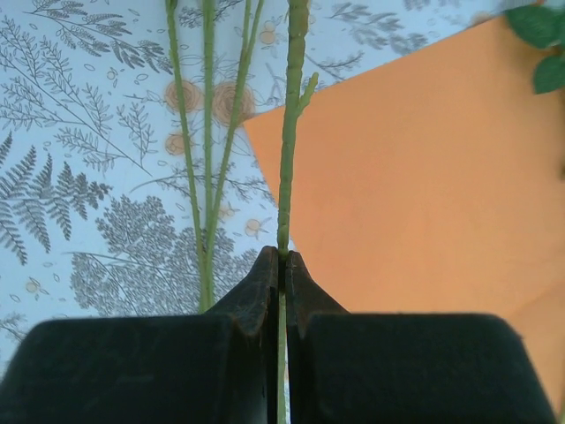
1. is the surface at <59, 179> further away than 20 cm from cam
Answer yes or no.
Yes.
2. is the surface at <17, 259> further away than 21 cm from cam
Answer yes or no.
Yes.
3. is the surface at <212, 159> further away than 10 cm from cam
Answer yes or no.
Yes.
